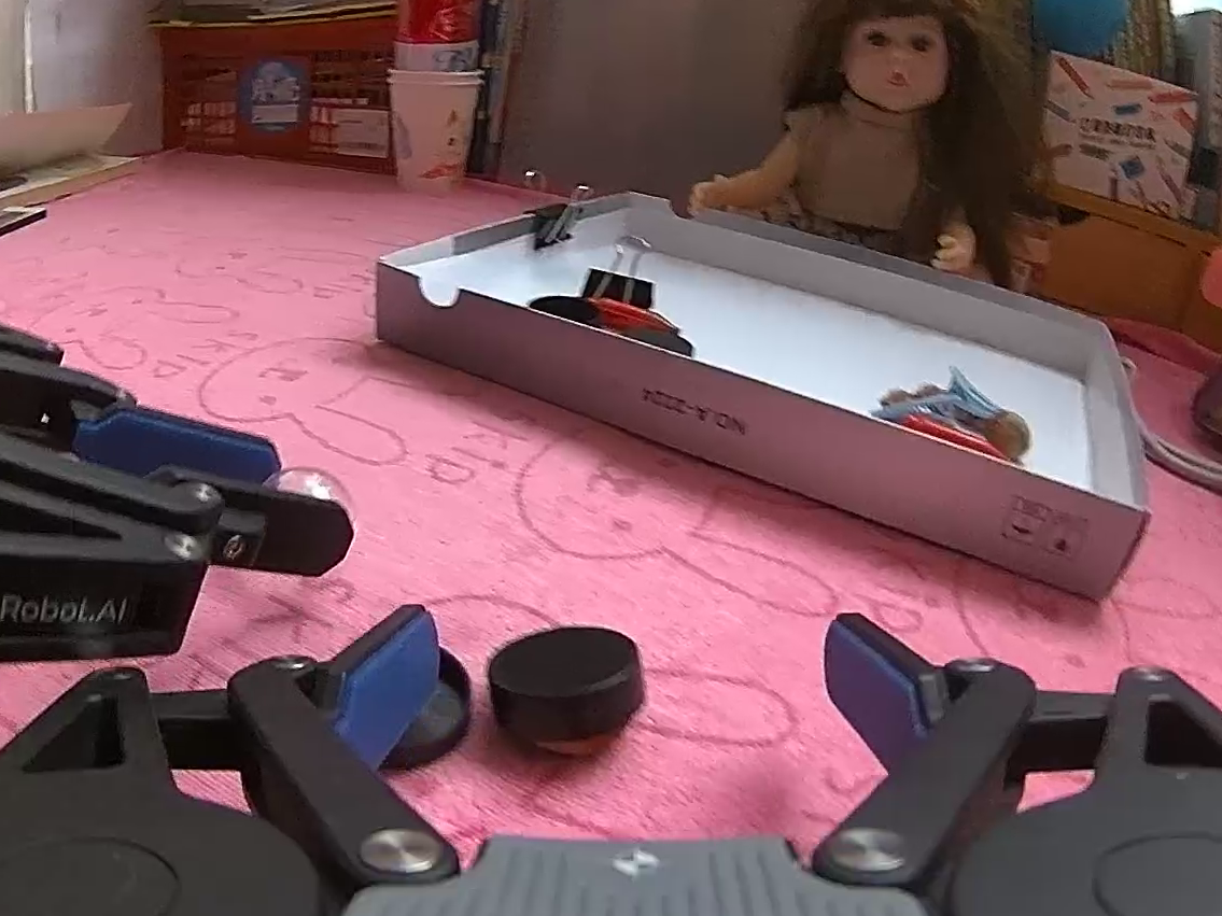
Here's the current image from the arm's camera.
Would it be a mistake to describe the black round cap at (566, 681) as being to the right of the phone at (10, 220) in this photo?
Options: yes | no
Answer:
no
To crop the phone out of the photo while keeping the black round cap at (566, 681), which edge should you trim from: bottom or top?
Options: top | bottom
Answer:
top
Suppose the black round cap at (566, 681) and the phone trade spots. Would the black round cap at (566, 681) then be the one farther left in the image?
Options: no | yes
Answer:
yes
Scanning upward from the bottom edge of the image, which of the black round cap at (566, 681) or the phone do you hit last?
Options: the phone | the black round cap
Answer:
the phone
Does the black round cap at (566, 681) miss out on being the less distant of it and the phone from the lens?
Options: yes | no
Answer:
no
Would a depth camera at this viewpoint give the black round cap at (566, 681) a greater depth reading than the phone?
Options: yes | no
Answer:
no
